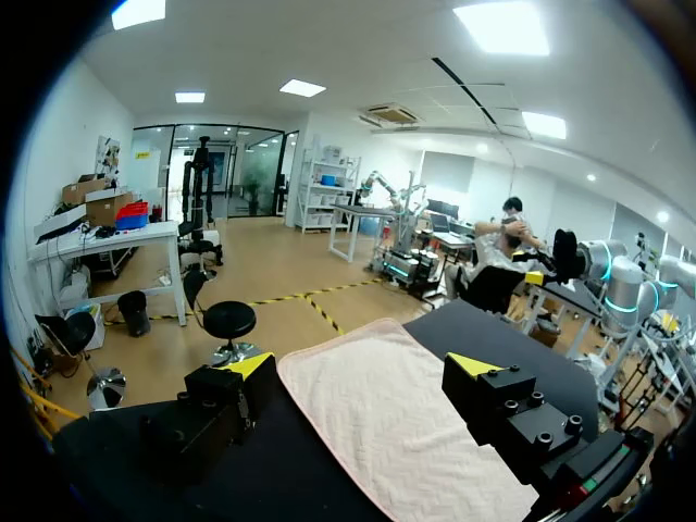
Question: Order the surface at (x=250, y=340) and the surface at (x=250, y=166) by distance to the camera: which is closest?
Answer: the surface at (x=250, y=340)

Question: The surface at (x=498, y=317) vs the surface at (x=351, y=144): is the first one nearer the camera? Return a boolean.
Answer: true

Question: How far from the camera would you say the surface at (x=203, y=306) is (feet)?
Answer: 5.3 ft

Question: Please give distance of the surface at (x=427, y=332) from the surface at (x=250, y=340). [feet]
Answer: 4.2 ft

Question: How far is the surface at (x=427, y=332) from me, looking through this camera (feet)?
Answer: 2.0 ft

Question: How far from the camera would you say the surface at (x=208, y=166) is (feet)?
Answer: 6.6 ft

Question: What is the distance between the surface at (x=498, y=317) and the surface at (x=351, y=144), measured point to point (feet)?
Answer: 12.3 ft

